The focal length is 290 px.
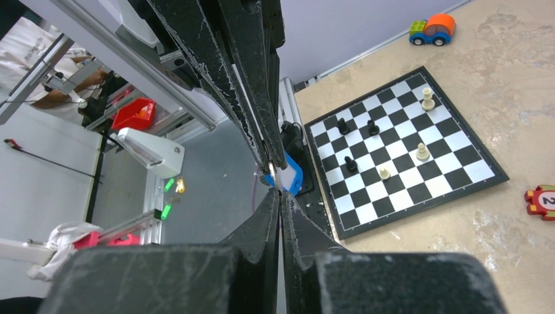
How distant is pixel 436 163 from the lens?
54.9 centimetres

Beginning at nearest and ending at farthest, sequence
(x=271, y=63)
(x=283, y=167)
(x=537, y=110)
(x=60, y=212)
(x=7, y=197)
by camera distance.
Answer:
1. (x=283, y=167)
2. (x=271, y=63)
3. (x=537, y=110)
4. (x=7, y=197)
5. (x=60, y=212)

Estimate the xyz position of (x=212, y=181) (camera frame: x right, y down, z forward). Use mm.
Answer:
(-207, 61, 836)

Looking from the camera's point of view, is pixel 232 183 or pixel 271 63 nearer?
pixel 271 63

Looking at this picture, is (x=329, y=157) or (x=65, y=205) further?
(x=65, y=205)

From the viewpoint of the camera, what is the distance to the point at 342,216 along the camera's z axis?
23.30 inches

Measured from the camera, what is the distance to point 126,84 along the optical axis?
4.923 ft

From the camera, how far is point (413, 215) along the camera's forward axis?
0.55 meters

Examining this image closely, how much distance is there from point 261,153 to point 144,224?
860mm

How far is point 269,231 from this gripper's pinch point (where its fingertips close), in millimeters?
59

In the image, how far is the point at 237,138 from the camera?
868 millimetres

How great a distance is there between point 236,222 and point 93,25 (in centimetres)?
56.8

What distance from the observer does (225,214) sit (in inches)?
29.87

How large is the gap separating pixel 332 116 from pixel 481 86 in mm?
323

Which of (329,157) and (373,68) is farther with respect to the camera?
(373,68)

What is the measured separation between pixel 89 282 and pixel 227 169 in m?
0.81

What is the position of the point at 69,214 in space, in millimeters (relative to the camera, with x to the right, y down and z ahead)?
(-1758, 446, 2319)

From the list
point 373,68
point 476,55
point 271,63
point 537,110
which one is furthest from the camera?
point 373,68

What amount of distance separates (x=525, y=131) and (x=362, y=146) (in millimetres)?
297

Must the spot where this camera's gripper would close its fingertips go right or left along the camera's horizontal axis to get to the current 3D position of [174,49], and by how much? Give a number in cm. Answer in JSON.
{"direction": "left", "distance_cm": 6.3}

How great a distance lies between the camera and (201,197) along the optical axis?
0.83 metres

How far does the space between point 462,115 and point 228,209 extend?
0.58 m

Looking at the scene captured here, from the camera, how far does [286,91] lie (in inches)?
34.05

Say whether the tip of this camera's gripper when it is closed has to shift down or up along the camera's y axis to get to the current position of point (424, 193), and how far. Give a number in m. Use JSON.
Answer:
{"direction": "down", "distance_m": 0.036}

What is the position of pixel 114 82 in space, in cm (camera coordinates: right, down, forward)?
(-91.1, -42.3, 152.3)

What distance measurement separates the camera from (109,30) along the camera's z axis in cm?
65.9

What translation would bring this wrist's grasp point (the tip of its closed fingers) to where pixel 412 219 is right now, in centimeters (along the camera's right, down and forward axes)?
(25.2, 8.7, 39.6)
